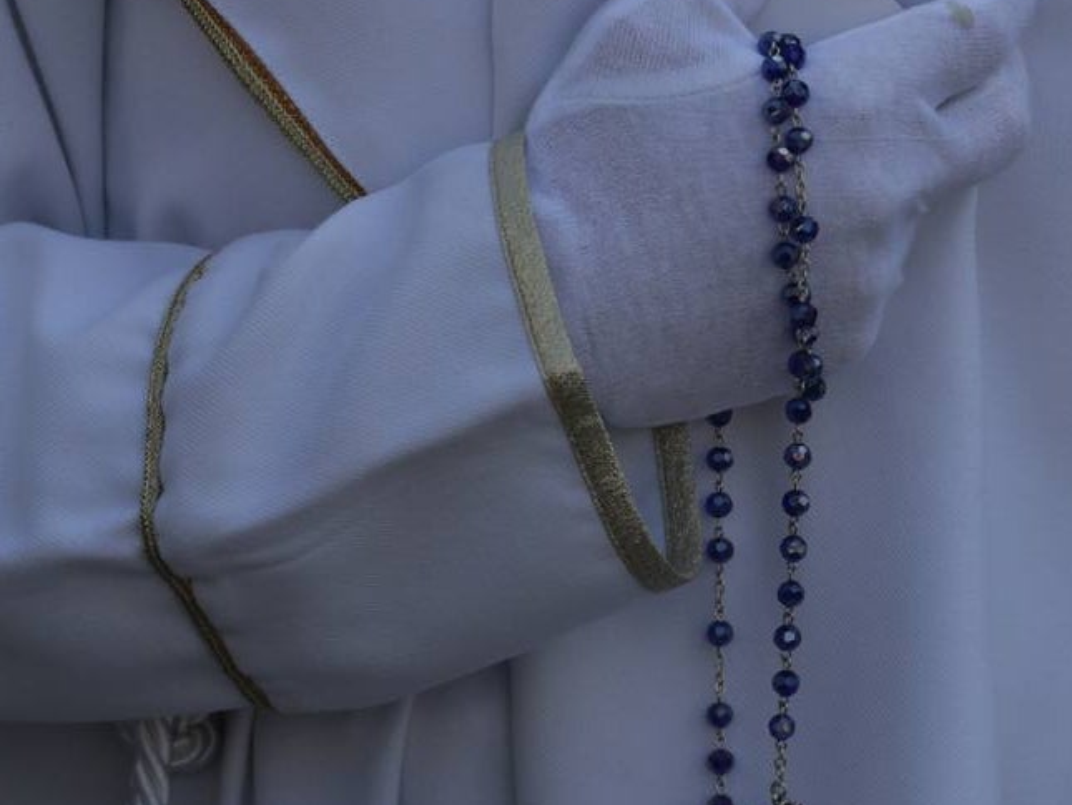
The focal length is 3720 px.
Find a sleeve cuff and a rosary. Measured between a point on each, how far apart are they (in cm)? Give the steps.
Sleeve cuff: pixel (584, 408), depth ~ 88.9 cm
Rosary: pixel (781, 729), depth ~ 93.9 cm
Offset in the image plane ~ 9.2 cm
Depth offset = 93.9 - 88.9 = 5.0 cm
Distance = sqrt(offset in the image plane**2 + depth offset**2) = sqrt(9.2**2 + 5.0**2) = 10.5 cm
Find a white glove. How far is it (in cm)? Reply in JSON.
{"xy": [710, 175], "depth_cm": 88.5}
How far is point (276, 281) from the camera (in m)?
0.90
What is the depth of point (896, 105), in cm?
89.2
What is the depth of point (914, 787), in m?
0.93
